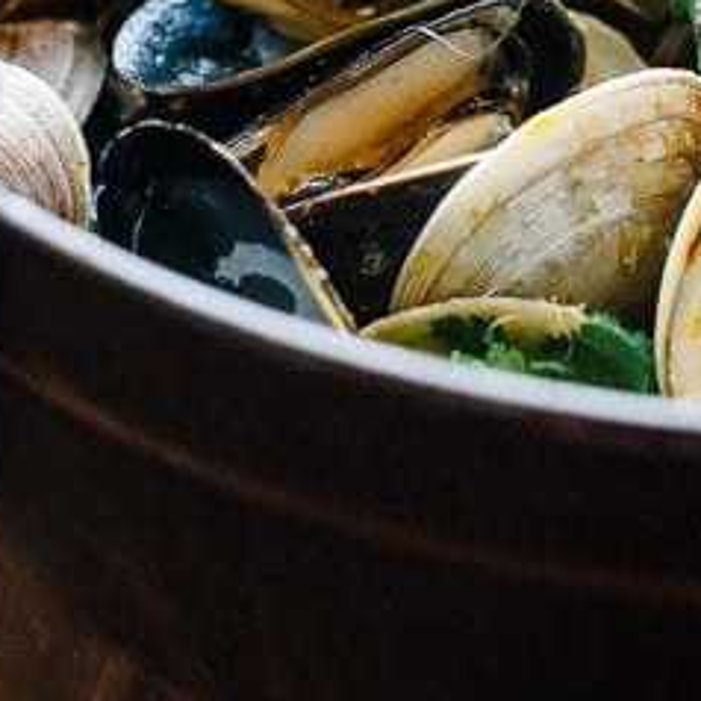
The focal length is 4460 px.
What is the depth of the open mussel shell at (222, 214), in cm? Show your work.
Opposite edges: (93, 191), (351, 321)
Physical span ~ 3.7 cm
Span in pixels = sqrt((351 - 93)**2 + (321 - 191)**2) = 289 px
Depth = focal length * physical span / span in pixels = 4460 * 3.7 / 289 = 57.1 cm
